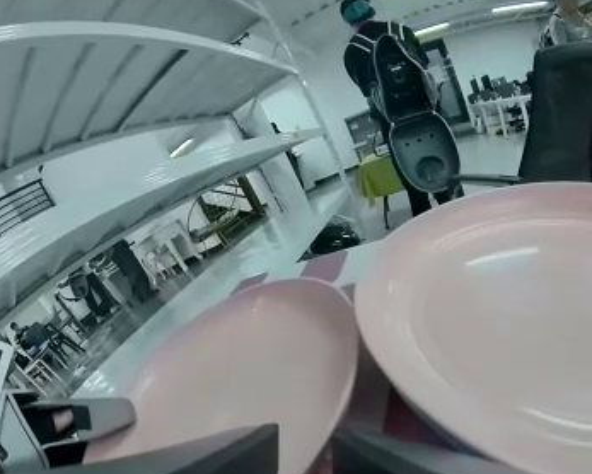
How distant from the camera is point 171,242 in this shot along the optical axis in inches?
143.58

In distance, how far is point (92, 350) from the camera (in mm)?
2587

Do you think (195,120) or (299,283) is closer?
(299,283)

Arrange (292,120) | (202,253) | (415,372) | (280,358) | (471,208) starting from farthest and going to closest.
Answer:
(292,120)
(202,253)
(471,208)
(280,358)
(415,372)

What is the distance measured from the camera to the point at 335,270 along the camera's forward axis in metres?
0.301

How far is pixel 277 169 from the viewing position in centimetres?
201.9

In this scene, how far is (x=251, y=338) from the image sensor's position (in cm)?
20.8

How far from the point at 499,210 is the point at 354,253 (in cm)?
17.0

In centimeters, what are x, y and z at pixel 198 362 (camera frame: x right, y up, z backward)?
(-9.1, -11.0, -20.7)

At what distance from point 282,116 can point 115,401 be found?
18.496 feet

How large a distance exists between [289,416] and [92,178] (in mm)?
5237

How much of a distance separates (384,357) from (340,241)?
1.663 m

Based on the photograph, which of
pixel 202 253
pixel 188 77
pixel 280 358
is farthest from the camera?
pixel 202 253

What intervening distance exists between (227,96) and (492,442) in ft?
5.710

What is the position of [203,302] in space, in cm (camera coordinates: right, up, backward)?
(-31.1, -21.0, -81.6)

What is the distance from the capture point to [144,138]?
3530 millimetres

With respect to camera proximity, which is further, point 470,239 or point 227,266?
point 227,266

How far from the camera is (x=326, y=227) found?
71.90 inches

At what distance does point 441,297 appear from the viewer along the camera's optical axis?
15.3cm

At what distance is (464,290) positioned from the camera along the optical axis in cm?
15.3

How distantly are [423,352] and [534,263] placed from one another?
12.0cm

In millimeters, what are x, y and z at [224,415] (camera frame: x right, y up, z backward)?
(-54, -125, -152)

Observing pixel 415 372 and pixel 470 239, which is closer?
pixel 415 372
